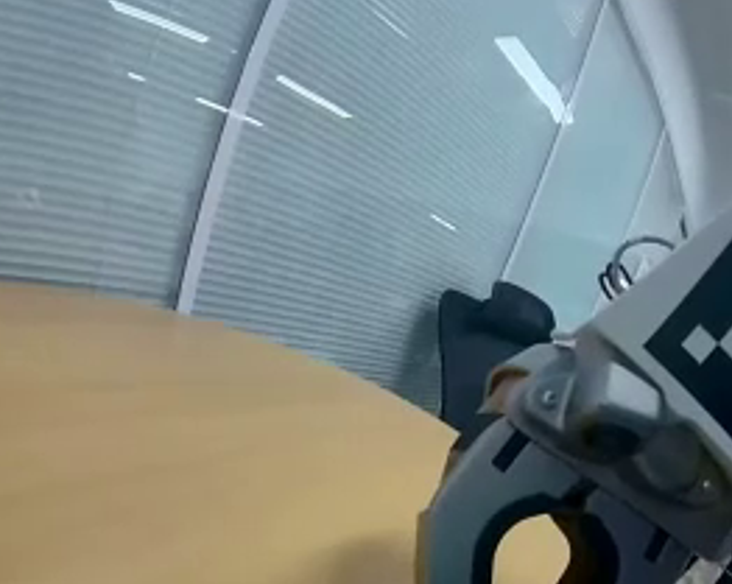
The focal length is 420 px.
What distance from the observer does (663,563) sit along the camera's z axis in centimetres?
11.4

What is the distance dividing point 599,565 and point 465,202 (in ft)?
4.34

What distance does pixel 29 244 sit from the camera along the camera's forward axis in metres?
0.65

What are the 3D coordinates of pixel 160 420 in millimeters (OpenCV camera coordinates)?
(-164, 93, 304)

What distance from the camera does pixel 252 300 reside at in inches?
38.61

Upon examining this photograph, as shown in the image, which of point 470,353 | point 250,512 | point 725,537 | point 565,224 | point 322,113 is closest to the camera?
point 725,537

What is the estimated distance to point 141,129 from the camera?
2.456 feet

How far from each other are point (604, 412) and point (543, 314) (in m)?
1.41

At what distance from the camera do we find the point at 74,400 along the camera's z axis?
0.941 ft

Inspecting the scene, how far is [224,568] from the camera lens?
0.17 metres

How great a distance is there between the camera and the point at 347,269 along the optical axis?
114.4 centimetres

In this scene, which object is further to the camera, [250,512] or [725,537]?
[250,512]

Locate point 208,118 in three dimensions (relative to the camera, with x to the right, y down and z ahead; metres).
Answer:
(-0.296, -0.349, 0.825)

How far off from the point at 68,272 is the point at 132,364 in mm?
441

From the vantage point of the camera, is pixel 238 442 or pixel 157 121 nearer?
pixel 238 442

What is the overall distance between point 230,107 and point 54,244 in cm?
41.8

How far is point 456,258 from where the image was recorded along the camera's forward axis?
4.646 ft

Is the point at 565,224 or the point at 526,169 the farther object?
the point at 565,224

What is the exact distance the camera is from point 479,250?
4.883 feet

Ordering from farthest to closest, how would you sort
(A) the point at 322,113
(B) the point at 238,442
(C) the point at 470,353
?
(C) the point at 470,353
(A) the point at 322,113
(B) the point at 238,442

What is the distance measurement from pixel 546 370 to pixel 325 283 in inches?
38.61

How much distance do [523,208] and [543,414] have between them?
62.69 inches

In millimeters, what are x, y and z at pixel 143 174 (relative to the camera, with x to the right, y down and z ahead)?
(-403, -238, 770)
